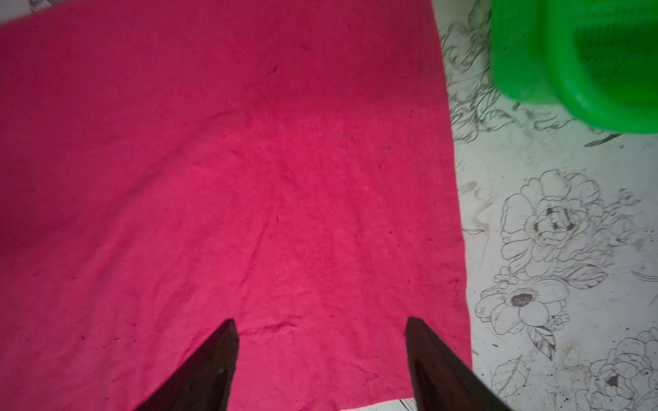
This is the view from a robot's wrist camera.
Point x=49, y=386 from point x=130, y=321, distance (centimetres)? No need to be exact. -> about 13 cm
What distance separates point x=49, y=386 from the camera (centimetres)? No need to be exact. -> about 26 cm
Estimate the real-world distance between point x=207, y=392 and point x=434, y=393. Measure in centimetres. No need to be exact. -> about 8 cm
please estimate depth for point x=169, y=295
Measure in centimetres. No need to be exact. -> about 24 cm
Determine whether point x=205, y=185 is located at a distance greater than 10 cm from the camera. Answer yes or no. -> yes
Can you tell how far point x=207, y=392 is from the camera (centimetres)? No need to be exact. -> about 8 cm
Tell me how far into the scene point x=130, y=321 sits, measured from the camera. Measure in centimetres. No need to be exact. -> about 25 cm
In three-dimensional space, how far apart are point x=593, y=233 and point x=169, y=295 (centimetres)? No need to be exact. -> about 45 cm
